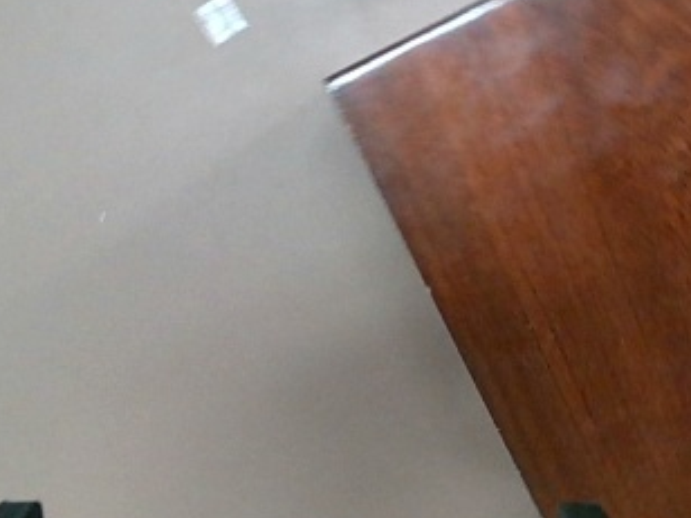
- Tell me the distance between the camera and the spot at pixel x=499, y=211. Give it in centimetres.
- 41.4 centimeters
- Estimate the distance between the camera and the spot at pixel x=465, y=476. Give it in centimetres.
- 66.5 centimeters
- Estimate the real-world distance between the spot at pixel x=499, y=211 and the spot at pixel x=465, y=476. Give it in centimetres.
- 31.2 centimeters
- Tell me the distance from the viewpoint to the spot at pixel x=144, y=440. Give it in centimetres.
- 66.6 centimeters
